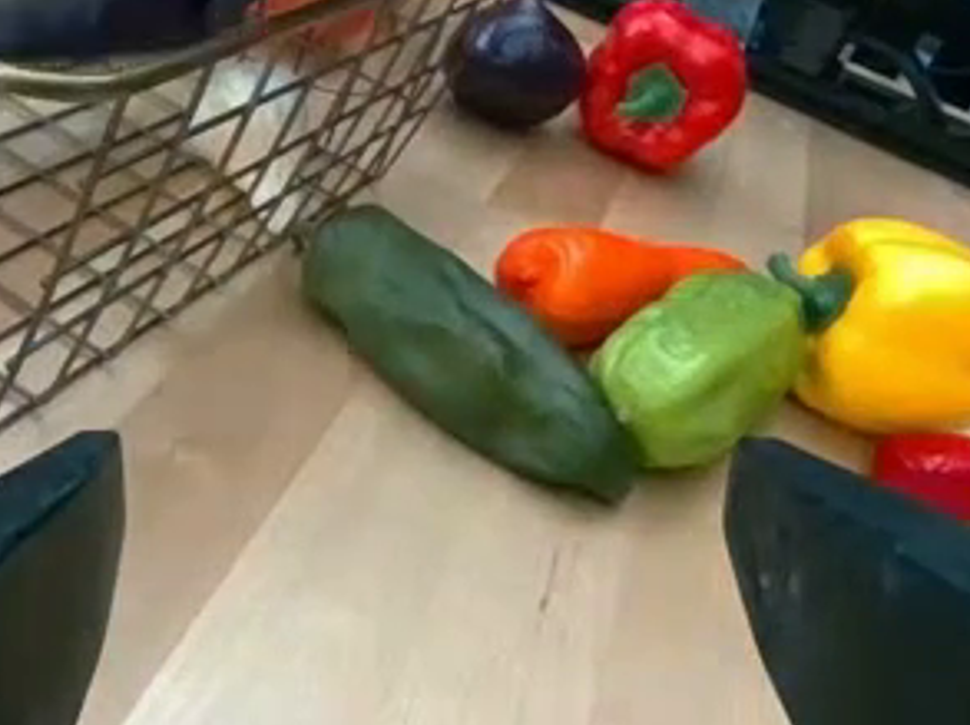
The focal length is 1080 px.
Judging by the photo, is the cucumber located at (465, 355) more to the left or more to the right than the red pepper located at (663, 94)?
left
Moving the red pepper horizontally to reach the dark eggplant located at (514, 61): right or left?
left
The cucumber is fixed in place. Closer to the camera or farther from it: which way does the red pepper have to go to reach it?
closer
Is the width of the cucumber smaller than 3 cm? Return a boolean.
false
